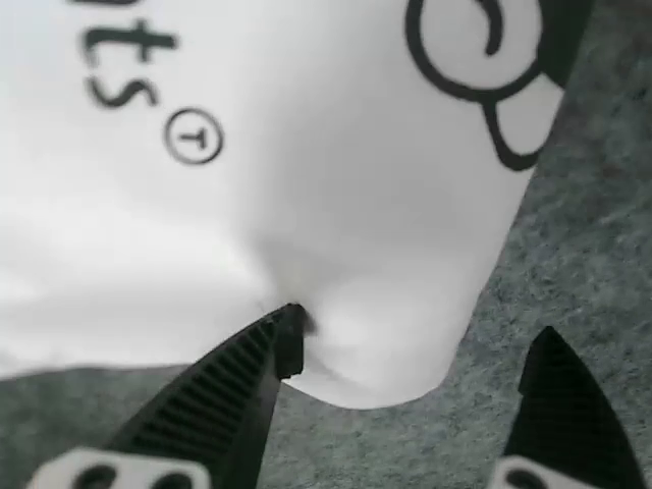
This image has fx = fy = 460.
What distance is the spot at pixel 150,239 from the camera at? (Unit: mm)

Around 131 mm.

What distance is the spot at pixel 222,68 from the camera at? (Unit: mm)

Around 106 mm.

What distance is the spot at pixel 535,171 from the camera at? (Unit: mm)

Around 125 mm.

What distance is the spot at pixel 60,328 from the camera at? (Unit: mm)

Around 149 mm.

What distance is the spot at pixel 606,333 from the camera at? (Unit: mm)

Around 164 mm.

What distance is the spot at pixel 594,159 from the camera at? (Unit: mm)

Around 124 mm.

